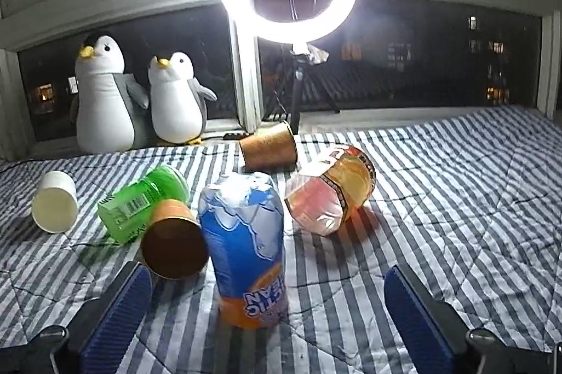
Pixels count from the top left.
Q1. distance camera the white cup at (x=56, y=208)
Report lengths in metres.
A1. 0.436

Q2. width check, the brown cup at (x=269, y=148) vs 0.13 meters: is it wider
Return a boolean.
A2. False

